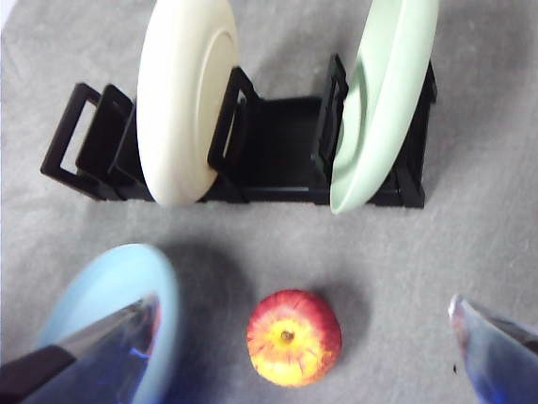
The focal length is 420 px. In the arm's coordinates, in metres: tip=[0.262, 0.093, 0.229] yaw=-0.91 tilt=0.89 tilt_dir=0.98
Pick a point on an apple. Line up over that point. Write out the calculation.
Apple: pixel (293, 336)
Where the gripper would land: (412, 383)
Gap right in the image ≈ -0.073 m
Gap up in the image ≈ 0.028 m
Image right, in the arm's axes = (cos(yaw), sin(yaw)) = (cos(-0.91), sin(-0.91)) = (0.614, -0.790)
Image up, in the arm's axes = (-sin(yaw), cos(yaw)) = (0.790, 0.614)
Move = gap right × image right + gap up × image up = -0.073 × (0.614, -0.790) + 0.028 × (0.790, 0.614) = (-0.023, 0.075) m
New position = tip + move = (0.262, 0.093) + (-0.023, 0.075) = (0.239, 0.168) m
Length of the move = √((-0.023)² + 0.075²) = 0.078 m
Lined up already (within 0.02 m)? 0.078 ≥ 0.02, so no
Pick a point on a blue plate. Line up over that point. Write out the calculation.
Blue plate: pixel (111, 281)
Where the gripper would land: (412, 383)
Gap right in the image ≈ -0.301 m
Gap up in the image ≈ 0.110 m
Image right, in the arm's axes = (cos(yaw), sin(yaw)) = (cos(-0.91), sin(-0.91)) = (0.614, -0.790)
Image up, in the arm's axes = (-sin(yaw), cos(yaw)) = (0.790, 0.614)
Move = gap right × image right + gap up × image up = -0.301 × (0.614, -0.790) + 0.110 × (0.790, 0.614) = (-0.098, 0.305) m
New position = tip + move = (0.262, 0.093) + (-0.098, 0.305) = (0.164, 0.398) m
Length of the move = √((-0.098)² + 0.305²) = 0.320 m
Lined up already (within 0.02 m)? 0.320 ≥ 0.02, so no
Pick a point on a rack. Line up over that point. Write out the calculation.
Rack: pixel (273, 152)
Where the gripper would land: (412, 383)
Gap right in the image ≈ -0.118 m
Gap up in the image ≈ 0.228 m
Image right, in the arm's axes = (cos(yaw), sin(yaw)) = (cos(-0.91), sin(-0.91)) = (0.614, -0.790)
Image up, in the arm's axes = (-sin(yaw), cos(yaw)) = (0.790, 0.614)
Move = gap right × image right + gap up × image up = -0.118 × (0.614, -0.790) + 0.228 × (0.790, 0.614) = (0.108, 0.233) m
New position = tip + move = (0.262, 0.093) + (0.108, 0.233) = (0.370, 0.326) m
Length of the move = √(0.108² + 0.233²) = 0.257 m
Lined up already (within 0.02 m)? 0.257 ≥ 0.02, so no
